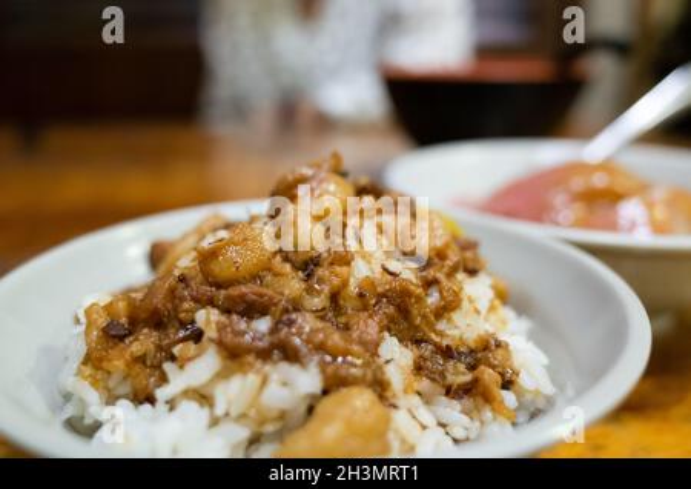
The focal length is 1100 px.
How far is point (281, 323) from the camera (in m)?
0.417
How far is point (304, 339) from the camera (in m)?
0.411
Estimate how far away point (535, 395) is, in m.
0.448
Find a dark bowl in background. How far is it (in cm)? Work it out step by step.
Pixel: (484, 99)
Edge pixels: (393, 105), (579, 89)
Apparent span = √((579 − 393)² + (105 − 89)²) = 187 px
Physical span ≈ 15.0 cm
Distance from the camera = focal length × physical span ÷ apparent span = 1100 × 15.0 ÷ 187 = 88.2 cm
